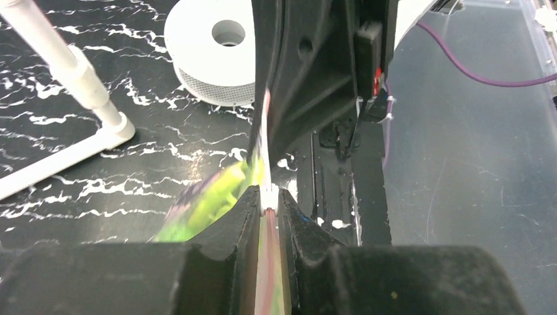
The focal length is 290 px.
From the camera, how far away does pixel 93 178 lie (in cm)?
42.1

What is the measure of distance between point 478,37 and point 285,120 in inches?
26.47

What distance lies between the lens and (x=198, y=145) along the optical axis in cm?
46.0

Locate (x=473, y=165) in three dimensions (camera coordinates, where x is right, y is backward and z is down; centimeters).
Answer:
(35.3, -51.6, 1.4)

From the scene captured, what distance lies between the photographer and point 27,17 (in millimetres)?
220

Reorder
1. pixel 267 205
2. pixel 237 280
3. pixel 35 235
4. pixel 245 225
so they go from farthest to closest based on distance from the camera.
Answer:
pixel 35 235
pixel 267 205
pixel 245 225
pixel 237 280

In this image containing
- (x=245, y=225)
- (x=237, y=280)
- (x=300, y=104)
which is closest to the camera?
(x=237, y=280)

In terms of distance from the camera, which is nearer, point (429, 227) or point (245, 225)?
point (245, 225)

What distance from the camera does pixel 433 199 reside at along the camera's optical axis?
1.589 ft

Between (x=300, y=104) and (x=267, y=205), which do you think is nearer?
(x=267, y=205)

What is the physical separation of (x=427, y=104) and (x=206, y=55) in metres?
0.413

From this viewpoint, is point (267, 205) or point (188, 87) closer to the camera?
point (267, 205)

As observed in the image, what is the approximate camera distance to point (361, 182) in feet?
1.564

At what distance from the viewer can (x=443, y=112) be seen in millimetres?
544

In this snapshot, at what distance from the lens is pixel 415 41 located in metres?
0.589

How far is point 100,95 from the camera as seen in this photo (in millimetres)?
328

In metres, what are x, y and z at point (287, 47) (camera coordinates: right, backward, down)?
(0.004, -0.141, -0.055)

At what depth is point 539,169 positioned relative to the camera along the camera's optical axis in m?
0.532

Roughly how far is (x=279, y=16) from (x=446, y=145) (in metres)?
0.493

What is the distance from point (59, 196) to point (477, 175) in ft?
2.252

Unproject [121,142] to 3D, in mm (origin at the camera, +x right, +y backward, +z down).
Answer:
(-240, -429, -23)

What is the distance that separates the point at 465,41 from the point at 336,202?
0.465 meters

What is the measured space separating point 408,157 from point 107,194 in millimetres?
495
